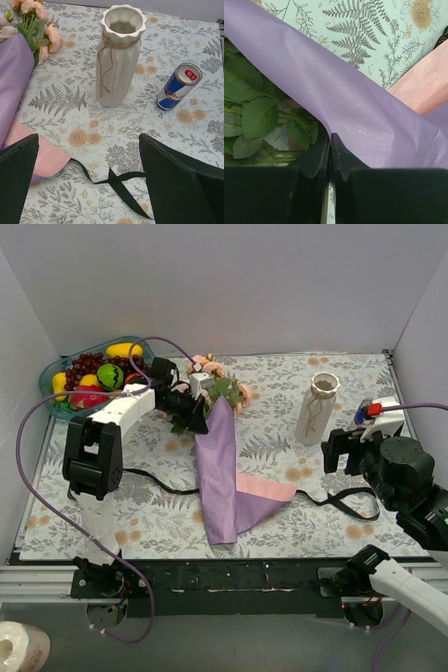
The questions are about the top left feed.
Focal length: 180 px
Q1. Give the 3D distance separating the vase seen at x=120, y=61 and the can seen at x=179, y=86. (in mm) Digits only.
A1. 148

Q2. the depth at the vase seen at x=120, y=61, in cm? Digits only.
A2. 31.2

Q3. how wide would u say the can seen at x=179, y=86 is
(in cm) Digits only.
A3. 5.0

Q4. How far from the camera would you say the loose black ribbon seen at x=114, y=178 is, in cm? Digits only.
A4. 41.3

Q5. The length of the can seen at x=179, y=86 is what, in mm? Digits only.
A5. 130

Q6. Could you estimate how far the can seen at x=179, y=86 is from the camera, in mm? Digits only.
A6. 372

